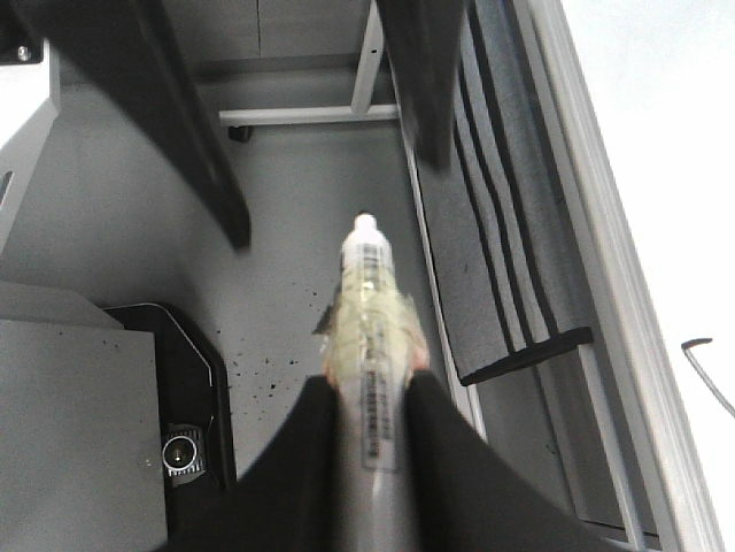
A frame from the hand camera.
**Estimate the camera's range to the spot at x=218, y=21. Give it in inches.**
41.8 inches

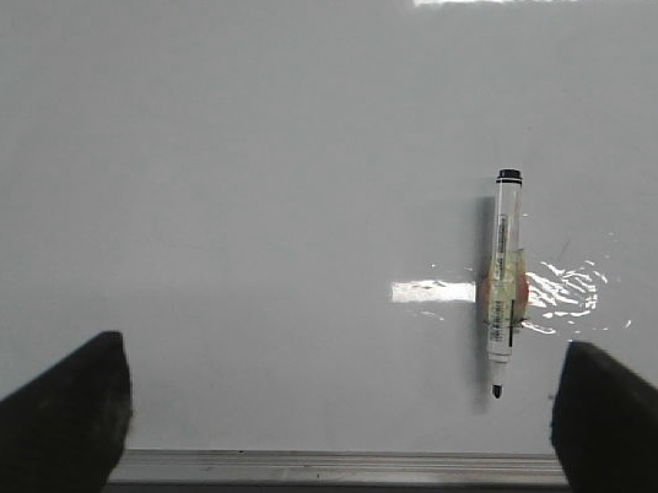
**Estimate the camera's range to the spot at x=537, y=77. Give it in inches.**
15.7 inches

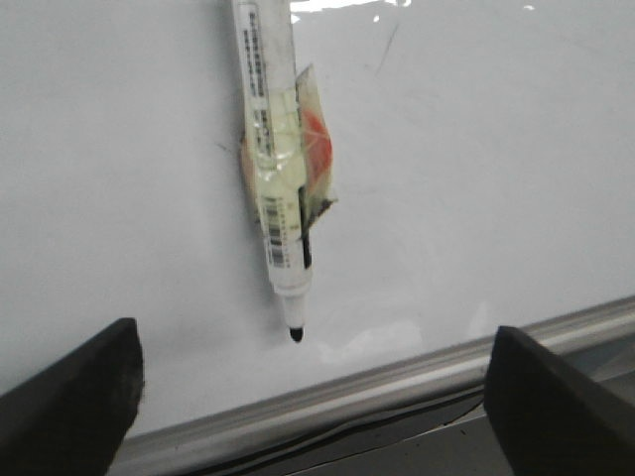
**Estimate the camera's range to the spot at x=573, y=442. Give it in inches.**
3.2 inches

